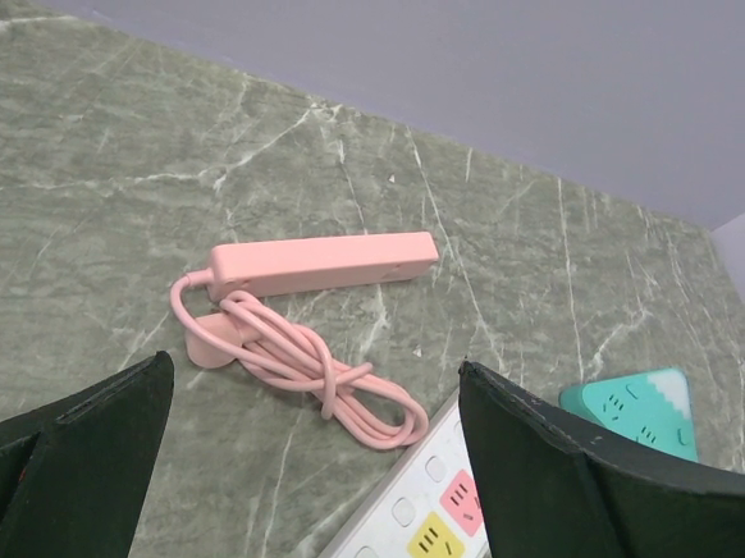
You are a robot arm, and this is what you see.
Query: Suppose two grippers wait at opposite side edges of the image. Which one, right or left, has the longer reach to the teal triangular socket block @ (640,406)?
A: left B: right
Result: A
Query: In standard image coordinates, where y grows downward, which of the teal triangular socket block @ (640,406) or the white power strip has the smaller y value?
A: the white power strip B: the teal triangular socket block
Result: B
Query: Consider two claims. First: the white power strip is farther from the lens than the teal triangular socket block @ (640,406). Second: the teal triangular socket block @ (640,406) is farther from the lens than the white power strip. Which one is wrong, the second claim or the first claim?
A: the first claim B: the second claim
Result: A
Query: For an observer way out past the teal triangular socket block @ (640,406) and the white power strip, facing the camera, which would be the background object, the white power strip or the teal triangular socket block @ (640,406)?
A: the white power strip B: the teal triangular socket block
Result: A
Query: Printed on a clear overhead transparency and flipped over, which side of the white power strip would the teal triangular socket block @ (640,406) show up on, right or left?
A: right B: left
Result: B
